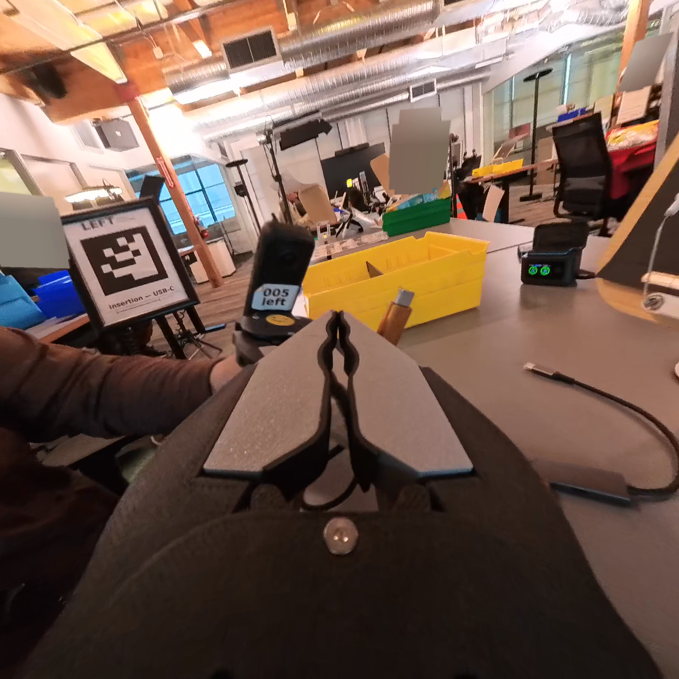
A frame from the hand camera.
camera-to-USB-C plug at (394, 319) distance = 13 centimetres.
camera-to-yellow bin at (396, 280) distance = 42 centimetres.
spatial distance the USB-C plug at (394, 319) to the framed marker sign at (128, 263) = 85 centimetres.
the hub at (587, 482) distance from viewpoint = 20 centimetres.
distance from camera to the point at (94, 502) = 34 centimetres.
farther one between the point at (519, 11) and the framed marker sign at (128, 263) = The point at (519, 11).
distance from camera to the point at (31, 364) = 33 centimetres.
